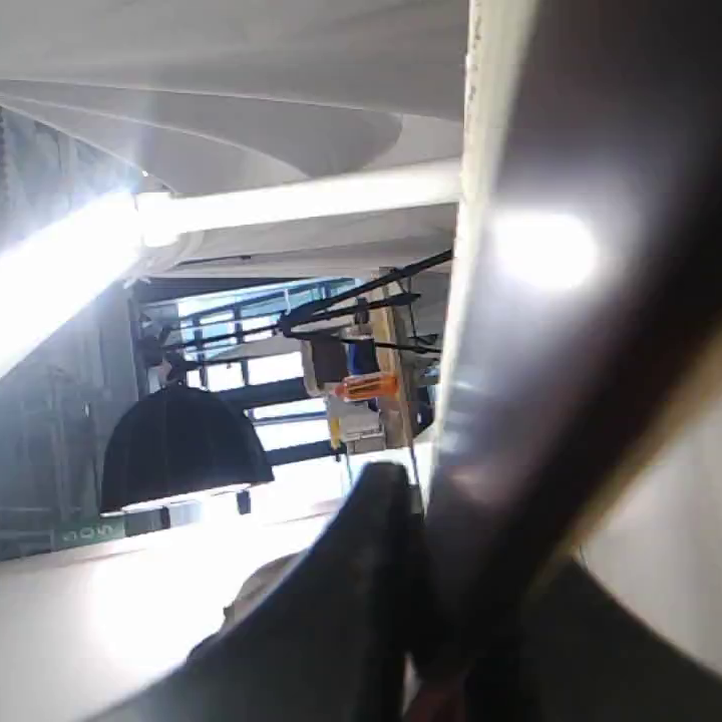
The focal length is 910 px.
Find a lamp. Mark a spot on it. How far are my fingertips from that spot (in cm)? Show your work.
Where the fingertips would meet: at (435, 531), depth: about 12.1 cm
Lamp: at (184, 447), depth: about 386.0 cm
Ahead = object depth - fingertip depth = 386.0 - 12.1 = 373.9 cm
Right of the fingertips: about -106.1 cm
Down from the fingertips: about 55.6 cm
Total distance = sqrt(ahead^2 + right^2 + down^2) = sqrt(373.9^2 + (-106.1)^2 + 55.6^2) = 392.6 cm
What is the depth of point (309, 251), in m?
3.05
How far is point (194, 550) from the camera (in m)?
4.41
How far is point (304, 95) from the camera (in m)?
2.16
